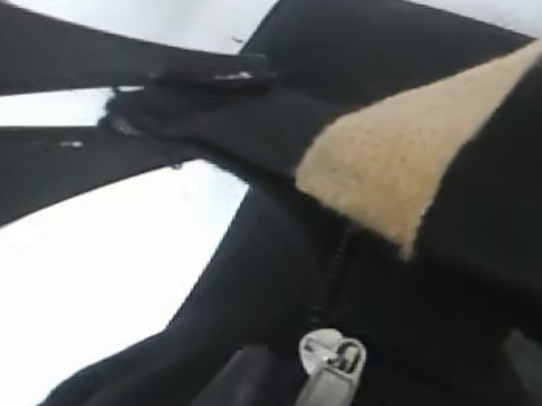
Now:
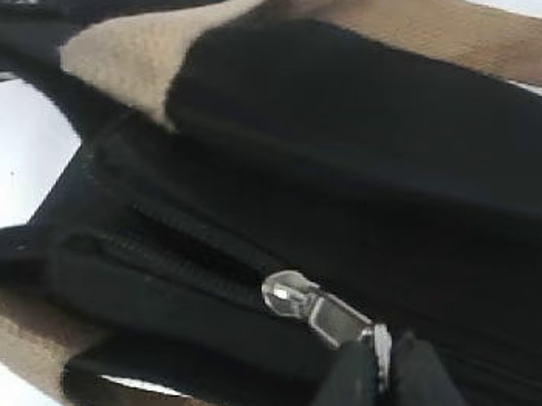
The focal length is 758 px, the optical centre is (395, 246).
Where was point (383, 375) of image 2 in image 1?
on the gripper
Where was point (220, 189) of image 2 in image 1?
[476, 323]
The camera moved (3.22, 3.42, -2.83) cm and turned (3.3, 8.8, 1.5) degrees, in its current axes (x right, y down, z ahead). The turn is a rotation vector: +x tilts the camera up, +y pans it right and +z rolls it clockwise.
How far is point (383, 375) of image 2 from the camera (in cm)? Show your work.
Match in image 1: it moves with the camera, so can't triangulate
Depth: about 10.6 cm
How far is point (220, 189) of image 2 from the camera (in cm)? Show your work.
Match in image 1: (476, 323)
Lens distortion: small
Without the rotation = (476, 323) rotated by (-3.3, -8.8, -1.5) degrees = (362, 366)
Parallax in y = 366 - 189 = 177 px
Pixels from centre = 366 - 246 = 120 px
Depth = (focal length * move down - pixels from centre * move ahead) / parallax = (758 * 3.42 - 120 * (-2.83)) / 177 = (2592.36 - (-339.6)) / 177 = 2931.96 / 177 = 16.6 cm
